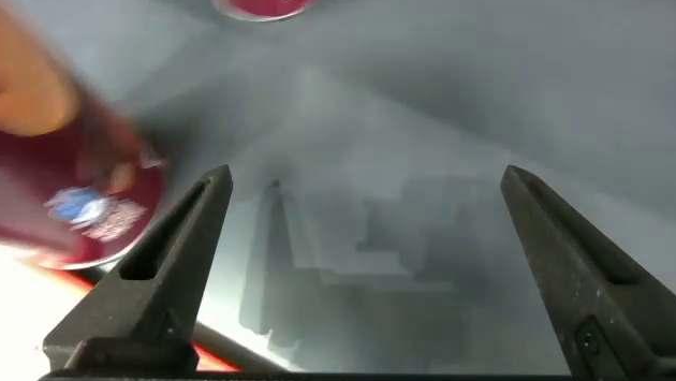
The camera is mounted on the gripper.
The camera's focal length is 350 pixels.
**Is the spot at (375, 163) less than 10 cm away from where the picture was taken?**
no

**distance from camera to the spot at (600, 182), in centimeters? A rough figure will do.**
18 cm

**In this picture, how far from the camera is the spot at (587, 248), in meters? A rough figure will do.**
0.09 m

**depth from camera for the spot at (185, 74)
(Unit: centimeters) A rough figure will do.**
19 cm

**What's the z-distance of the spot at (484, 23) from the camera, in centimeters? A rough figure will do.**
22 cm

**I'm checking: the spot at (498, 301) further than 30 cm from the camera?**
no

